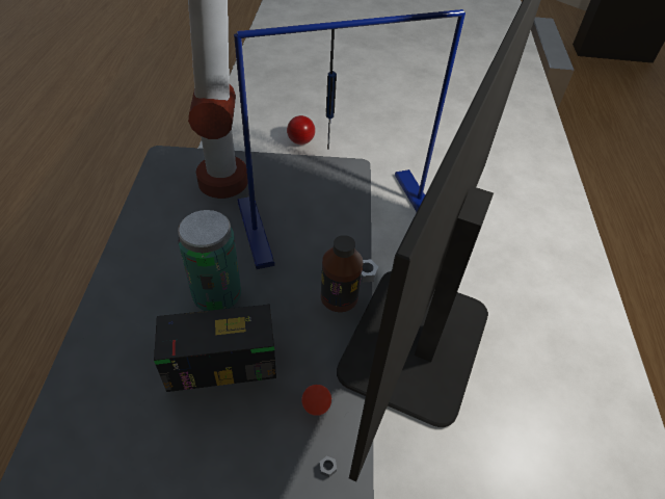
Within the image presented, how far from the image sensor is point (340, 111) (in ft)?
3.73

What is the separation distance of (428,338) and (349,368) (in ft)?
0.38

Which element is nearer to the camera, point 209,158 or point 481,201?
point 481,201

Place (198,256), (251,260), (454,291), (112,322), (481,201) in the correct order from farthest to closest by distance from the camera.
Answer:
(251,260) → (112,322) → (198,256) → (454,291) → (481,201)

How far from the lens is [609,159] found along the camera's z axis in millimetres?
2475

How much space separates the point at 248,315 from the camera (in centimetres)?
67.7

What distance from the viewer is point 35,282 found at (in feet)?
6.05

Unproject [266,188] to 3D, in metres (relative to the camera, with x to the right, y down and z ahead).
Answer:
(-0.121, -0.111, 0.962)

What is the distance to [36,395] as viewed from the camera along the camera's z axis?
1.57 meters

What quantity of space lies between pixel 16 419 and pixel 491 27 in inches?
68.66

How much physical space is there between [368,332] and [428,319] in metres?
0.12

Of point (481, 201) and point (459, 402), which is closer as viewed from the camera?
point (481, 201)

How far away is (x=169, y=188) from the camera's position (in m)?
0.95

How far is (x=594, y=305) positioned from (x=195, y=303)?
0.61m

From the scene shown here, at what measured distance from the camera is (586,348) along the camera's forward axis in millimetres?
765

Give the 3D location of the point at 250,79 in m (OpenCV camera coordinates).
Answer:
(-0.187, -0.390, 1.207)

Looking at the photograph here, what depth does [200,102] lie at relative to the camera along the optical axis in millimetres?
801
